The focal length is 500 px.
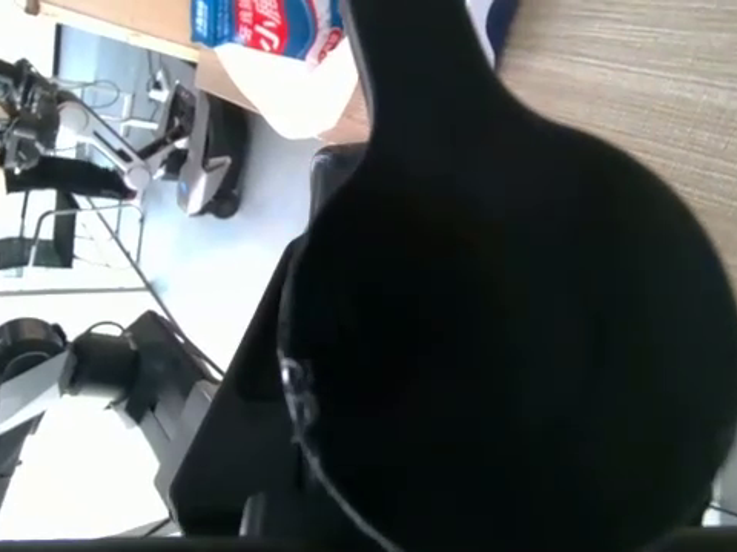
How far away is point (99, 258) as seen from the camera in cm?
315.5

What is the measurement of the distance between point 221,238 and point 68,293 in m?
1.209

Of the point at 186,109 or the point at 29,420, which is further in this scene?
the point at 186,109

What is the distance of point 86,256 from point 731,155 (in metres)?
3.462

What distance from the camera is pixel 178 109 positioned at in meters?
2.235

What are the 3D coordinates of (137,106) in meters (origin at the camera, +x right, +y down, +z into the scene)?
(-1.391, -1.023, 2.973)

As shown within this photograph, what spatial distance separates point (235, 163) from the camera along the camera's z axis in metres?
2.154

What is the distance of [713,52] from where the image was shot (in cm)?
32.4

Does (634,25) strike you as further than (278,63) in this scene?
No

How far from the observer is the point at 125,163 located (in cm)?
204.0

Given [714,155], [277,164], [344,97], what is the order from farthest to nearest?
[277,164]
[344,97]
[714,155]

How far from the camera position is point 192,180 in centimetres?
214.0

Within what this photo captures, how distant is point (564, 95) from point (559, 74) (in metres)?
0.018

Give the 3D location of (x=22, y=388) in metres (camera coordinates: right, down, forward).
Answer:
(-0.392, 0.128, 0.556)

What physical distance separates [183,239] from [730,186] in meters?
2.676

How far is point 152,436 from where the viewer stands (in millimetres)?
588

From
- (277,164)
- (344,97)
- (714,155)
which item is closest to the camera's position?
(714,155)

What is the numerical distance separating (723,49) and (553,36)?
0.405ft

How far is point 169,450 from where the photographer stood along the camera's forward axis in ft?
1.818

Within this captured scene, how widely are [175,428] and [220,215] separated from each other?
1.796 meters

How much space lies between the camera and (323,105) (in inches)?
21.79

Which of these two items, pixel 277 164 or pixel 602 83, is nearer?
pixel 602 83

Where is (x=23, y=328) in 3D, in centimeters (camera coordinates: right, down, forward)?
(-40.2, 6.2, 57.3)
